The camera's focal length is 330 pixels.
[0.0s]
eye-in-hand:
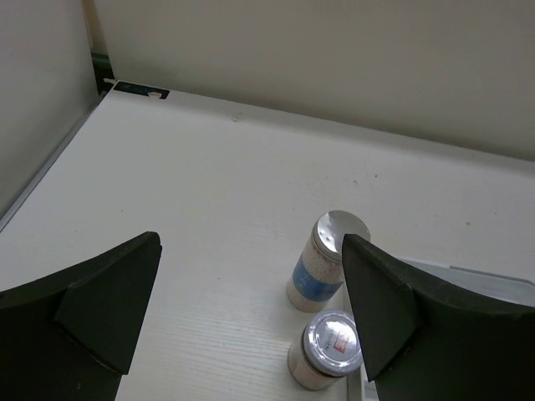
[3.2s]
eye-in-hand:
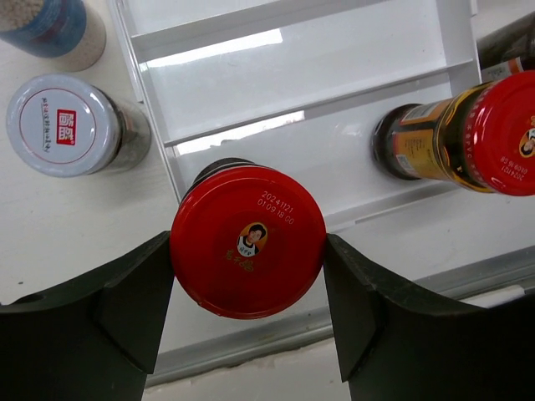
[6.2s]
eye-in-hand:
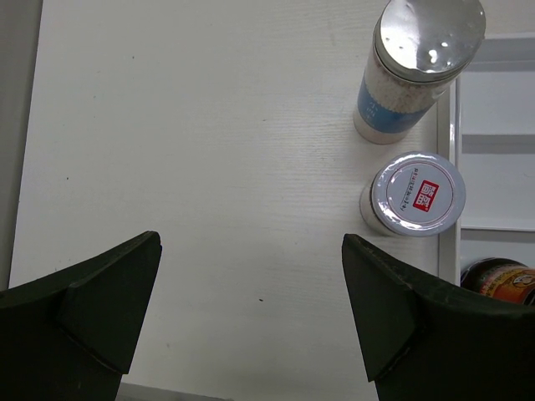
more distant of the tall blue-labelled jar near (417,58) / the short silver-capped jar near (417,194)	The short silver-capped jar.
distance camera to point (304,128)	34 cm.
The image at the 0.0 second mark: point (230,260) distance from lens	46 cm.
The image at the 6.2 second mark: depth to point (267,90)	35 cm.
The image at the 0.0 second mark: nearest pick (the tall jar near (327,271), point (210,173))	The tall jar near (327,271).
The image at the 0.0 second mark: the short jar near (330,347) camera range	31 cm.
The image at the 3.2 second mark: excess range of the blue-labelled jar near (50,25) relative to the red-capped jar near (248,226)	7 cm.
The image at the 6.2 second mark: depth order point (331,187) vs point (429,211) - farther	Point (331,187).
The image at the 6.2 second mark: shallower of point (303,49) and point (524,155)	Point (524,155).
